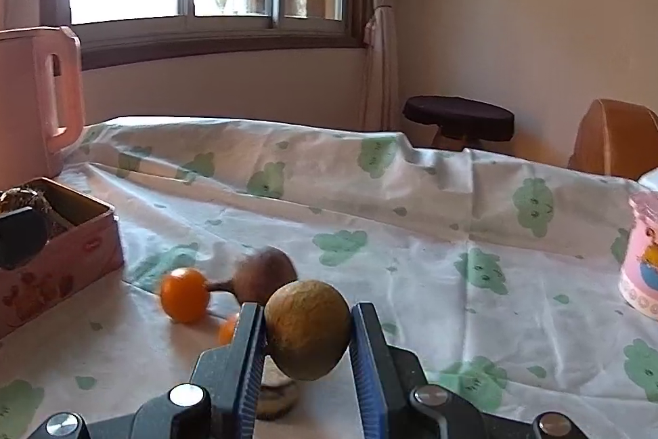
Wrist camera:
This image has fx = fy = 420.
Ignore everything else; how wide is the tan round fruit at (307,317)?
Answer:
22 millimeters
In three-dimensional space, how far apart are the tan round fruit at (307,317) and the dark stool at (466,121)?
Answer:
1988 millimeters
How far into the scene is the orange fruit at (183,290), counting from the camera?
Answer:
255 millimeters
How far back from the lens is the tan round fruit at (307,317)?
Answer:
106 millimeters
